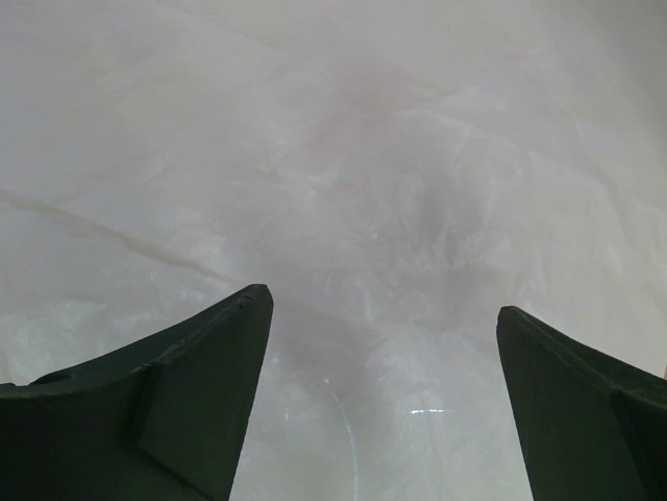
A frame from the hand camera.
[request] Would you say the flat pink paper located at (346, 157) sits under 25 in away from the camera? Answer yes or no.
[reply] Yes
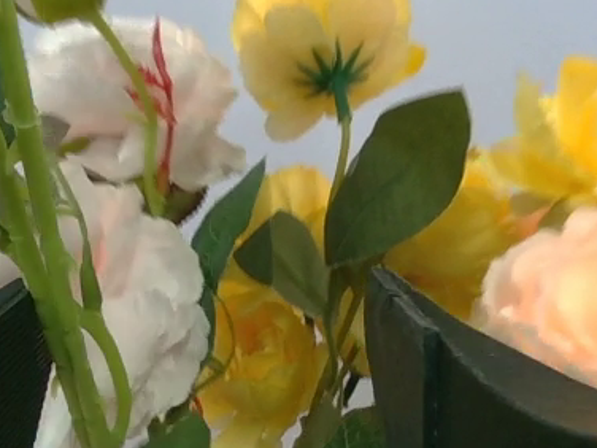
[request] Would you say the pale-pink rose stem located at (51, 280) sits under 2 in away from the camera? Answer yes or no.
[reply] No
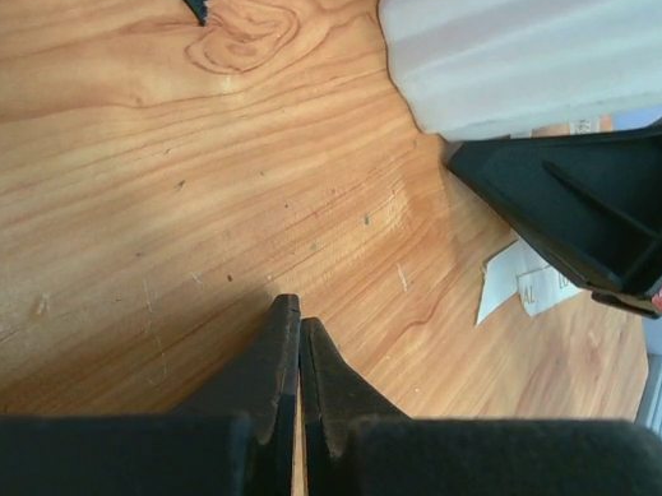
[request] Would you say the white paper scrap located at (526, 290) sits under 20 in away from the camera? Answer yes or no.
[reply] Yes
